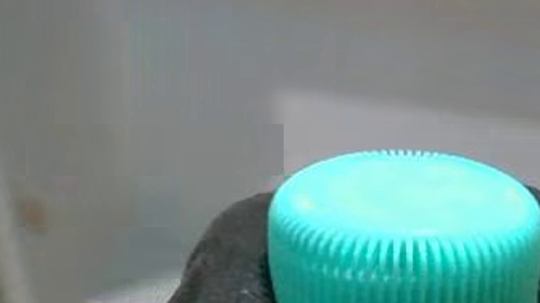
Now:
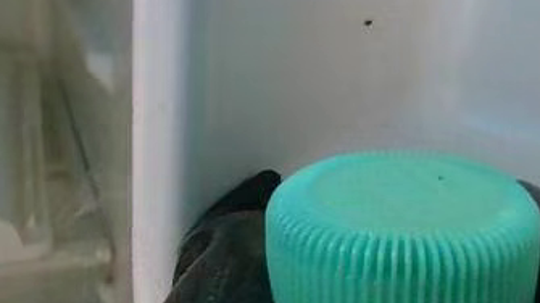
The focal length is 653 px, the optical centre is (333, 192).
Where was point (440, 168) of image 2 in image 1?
moved
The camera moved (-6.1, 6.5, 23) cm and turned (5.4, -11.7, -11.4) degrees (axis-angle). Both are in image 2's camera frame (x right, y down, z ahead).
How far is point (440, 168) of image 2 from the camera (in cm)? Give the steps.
In image 1: it moved, so can't triangulate
Depth by eye ≈ 7.9 cm
